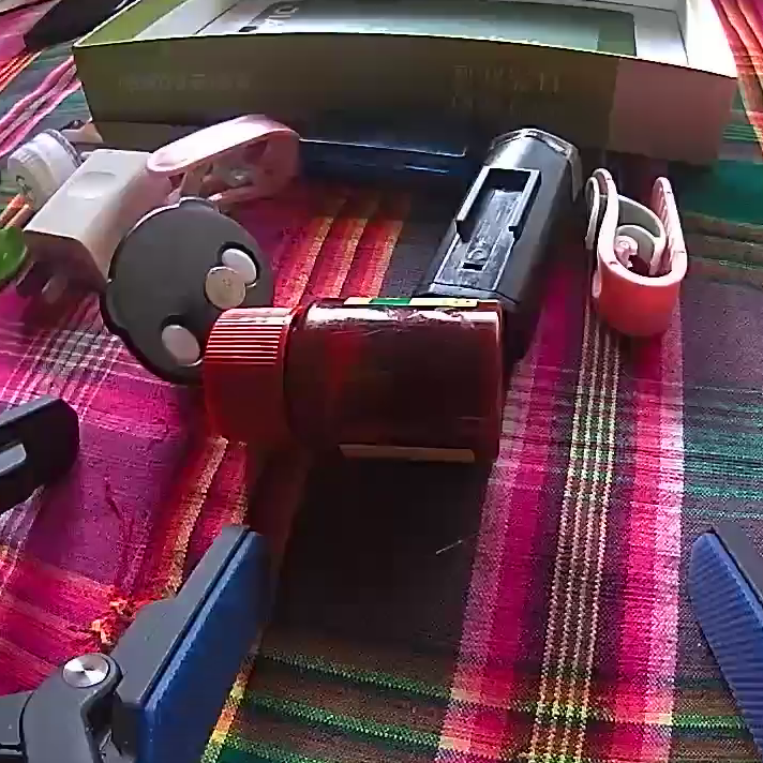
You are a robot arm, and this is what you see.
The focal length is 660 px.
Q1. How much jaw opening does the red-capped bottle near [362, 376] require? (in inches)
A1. Approximately 1.2 in

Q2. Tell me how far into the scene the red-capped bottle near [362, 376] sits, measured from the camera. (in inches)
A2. Approximately 4.6 in

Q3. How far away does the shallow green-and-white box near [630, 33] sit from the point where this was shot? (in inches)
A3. Approximately 10.6 in

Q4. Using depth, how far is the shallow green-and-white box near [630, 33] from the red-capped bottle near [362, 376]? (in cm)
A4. Approximately 23.4 cm

